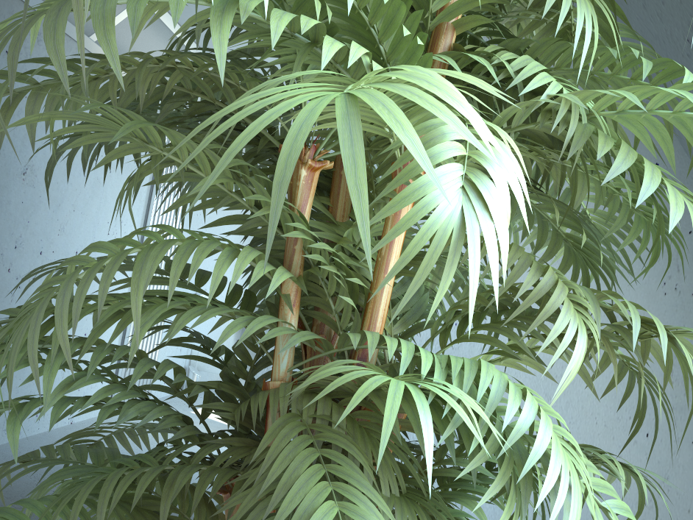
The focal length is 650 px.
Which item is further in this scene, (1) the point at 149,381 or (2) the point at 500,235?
(1) the point at 149,381

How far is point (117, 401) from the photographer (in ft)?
2.24

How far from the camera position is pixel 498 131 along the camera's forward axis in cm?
50

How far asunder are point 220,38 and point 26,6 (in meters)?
0.14

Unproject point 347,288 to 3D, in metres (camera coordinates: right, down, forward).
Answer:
(0.00, 0.03, 0.70)

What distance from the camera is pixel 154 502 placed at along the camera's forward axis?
28.0 inches

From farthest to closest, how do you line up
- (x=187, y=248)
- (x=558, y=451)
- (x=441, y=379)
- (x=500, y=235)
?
(x=187, y=248) → (x=441, y=379) → (x=558, y=451) → (x=500, y=235)

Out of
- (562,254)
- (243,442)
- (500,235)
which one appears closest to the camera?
(500,235)

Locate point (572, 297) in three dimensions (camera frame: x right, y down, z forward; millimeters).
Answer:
(225, 37, 646)

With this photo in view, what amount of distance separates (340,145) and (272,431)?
40 centimetres

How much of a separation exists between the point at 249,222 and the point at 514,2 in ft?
1.82

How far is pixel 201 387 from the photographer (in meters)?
0.74

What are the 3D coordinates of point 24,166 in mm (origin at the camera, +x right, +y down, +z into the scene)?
(-994, -289, 2020)

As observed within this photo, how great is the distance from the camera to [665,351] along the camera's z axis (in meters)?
0.65

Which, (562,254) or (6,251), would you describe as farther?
(6,251)

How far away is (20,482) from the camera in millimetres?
1933

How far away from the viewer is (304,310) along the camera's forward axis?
81cm

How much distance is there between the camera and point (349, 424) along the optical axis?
2.09 ft

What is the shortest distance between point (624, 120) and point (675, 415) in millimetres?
1270

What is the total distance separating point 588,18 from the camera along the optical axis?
66 cm

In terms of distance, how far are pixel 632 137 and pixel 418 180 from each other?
5.07 feet

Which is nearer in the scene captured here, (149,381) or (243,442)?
(243,442)

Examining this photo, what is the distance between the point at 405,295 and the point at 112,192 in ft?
5.68
